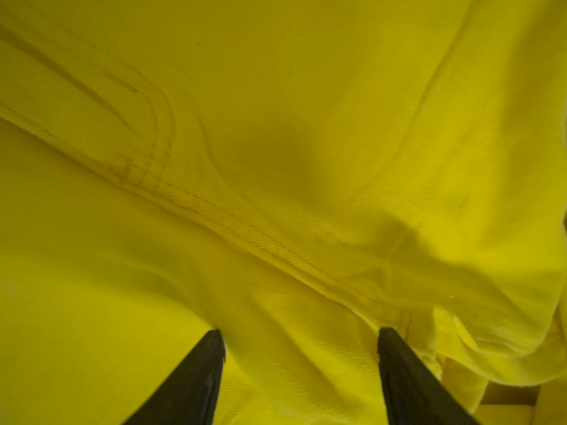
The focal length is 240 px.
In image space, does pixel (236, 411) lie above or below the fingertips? below
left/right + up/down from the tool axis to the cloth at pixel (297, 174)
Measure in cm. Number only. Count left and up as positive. (-0.2, 4.8)
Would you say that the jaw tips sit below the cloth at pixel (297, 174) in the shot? yes
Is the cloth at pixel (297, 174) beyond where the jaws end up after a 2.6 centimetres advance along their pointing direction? yes
